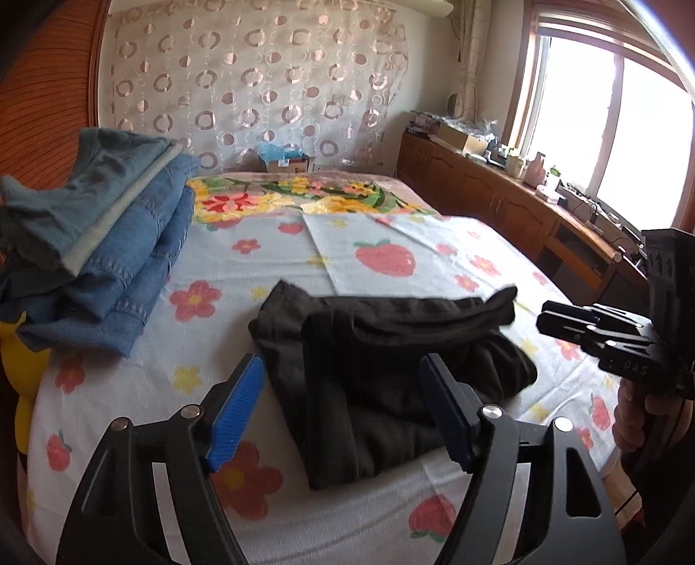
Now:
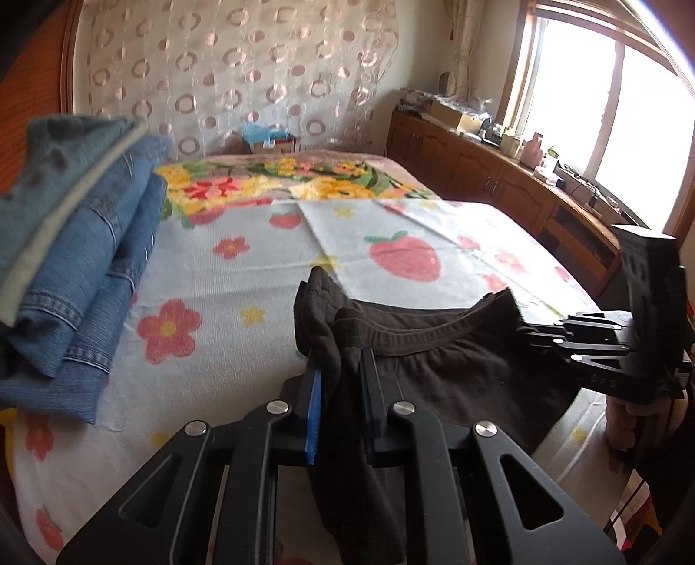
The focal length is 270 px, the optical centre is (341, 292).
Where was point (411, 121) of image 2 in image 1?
[420, 143]
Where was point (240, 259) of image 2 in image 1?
[253, 254]
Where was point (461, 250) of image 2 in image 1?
[438, 255]
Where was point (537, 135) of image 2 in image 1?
[539, 154]
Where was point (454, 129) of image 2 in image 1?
[460, 151]
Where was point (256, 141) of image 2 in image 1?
[271, 159]
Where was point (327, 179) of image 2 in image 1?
[336, 198]
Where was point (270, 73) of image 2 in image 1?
[286, 94]
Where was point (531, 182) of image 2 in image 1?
[532, 201]
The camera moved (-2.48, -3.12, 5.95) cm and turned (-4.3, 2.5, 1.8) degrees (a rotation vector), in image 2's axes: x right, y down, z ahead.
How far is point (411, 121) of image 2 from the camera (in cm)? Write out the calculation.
Same point in image 1: (420, 143)
Lens distortion: too large to triangulate
Estimated depth ≈ 162.5 cm
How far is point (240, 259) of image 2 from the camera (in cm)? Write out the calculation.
Same point in image 1: (253, 254)
Lens distortion: small
Corrected for the turn = (253, 254) rotated by (4.3, -2.5, -1.8) degrees = (237, 235)
Disparity in y = 235 - 259 = -24 px
Pixels from centre = 235 - 292 = -57 px
Depth = (focal length * move down - pixels from centre * move ahead) / disparity = (270 * (-3.12) - (-57) * 5.95) / (-24) = (-842.4 - (-339.15)) / (-24) = -503.25 / (-24) = 21.0 cm
